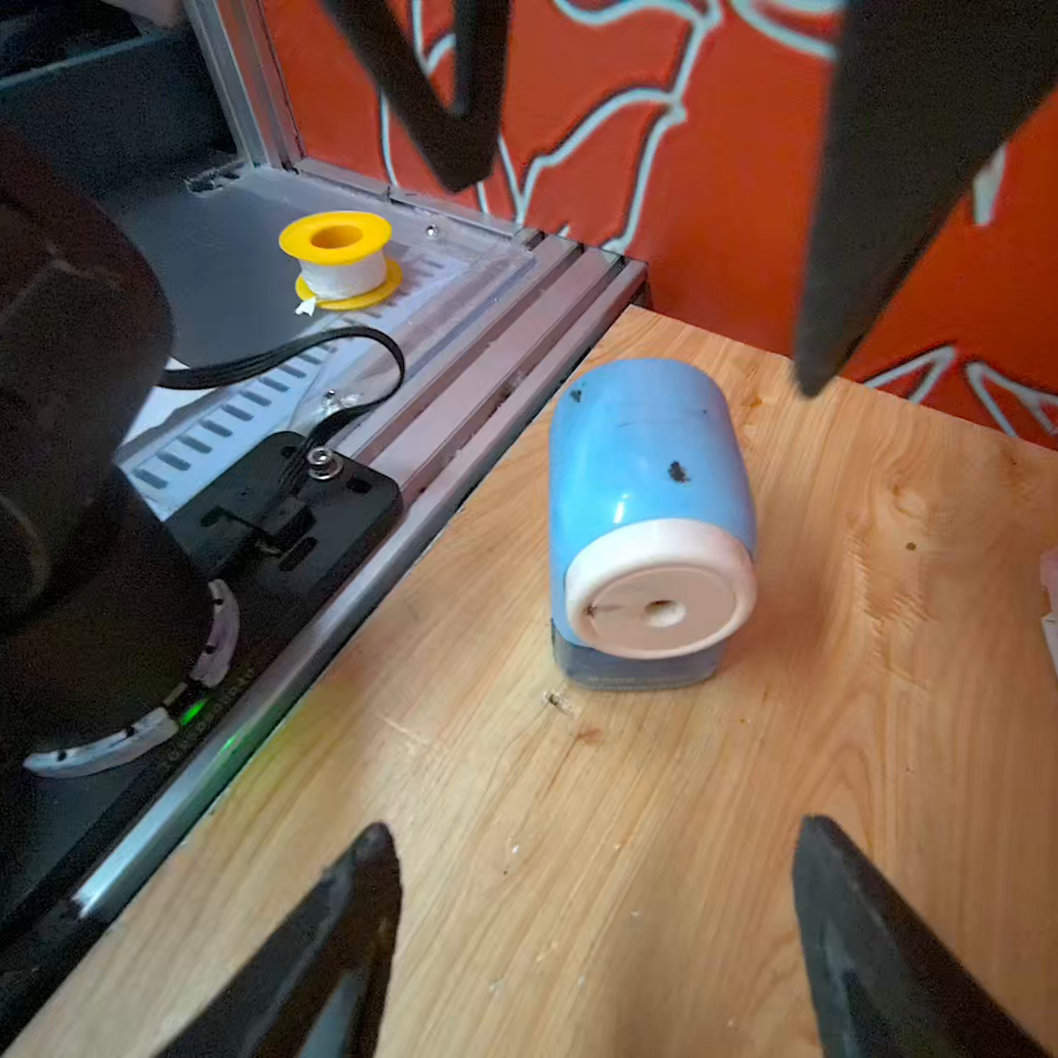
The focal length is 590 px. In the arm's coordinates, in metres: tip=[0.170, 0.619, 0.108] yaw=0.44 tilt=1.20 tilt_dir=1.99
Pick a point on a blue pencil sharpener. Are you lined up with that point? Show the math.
Blue pencil sharpener: at (649, 494)
Spot straight below the gripper: (582, 951)
Error right in the image ≈ 0.011 m
Error up in the image ≈ 0.075 m
Image right, in the arm's axes = (cos(yaw), sin(yaw)) = (cos(0.44), sin(0.44)) = (0.905, 0.426)
Image up, in the arm's axes = (-sin(yaw), cos(yaw)) = (-0.426, 0.905)
Move = error right × image right + error up × image up = 0.011 × (0.905, 0.426) + 0.075 × (-0.426, 0.905) = (-0.022, 0.073) m
Target = tip + move = (0.170, 0.619) + (-0.022, 0.073) = (0.148, 0.692) m
Distance to move = √((-0.022)² + 0.073²) = 0.076 m
Lined up (within 0.02 m)? 0.076 ≥ 0.02, so no
